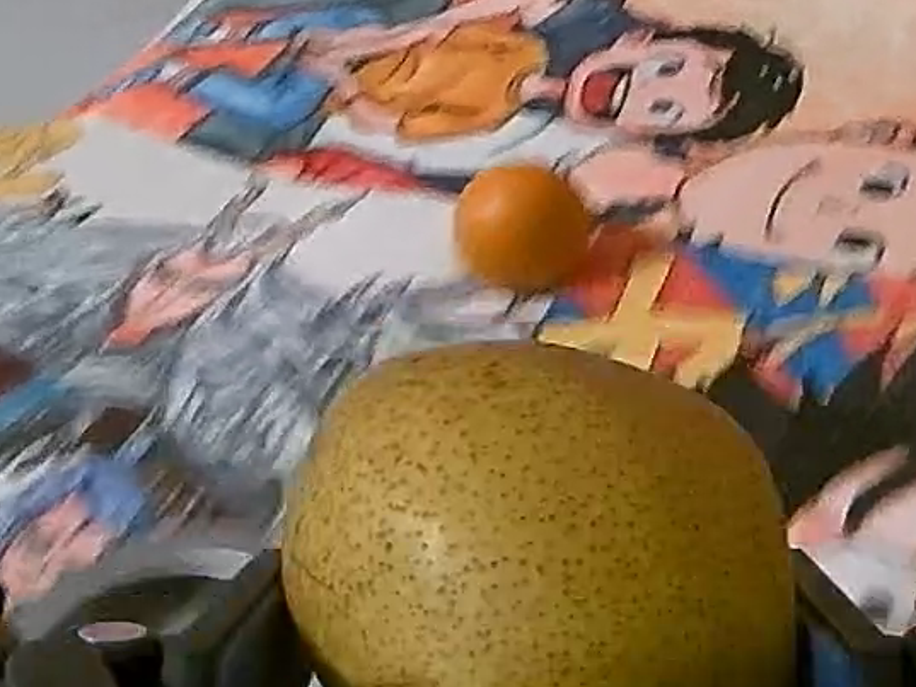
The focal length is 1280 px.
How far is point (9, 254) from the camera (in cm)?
36.9
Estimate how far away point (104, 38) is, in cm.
64.0
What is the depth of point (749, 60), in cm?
42.0
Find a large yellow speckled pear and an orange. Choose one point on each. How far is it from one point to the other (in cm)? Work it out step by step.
Large yellow speckled pear: at (533, 546), depth ≈ 11.1 cm
Orange: at (522, 230), depth ≈ 31.8 cm
Difference across the image ≈ 3.5 cm
Depth difference = 31.8 − 11.1 = 20.7 cm
Distance = √(difference across the image² + depth difference²) = √(3.5² + 20.7²) = 21.0 cm
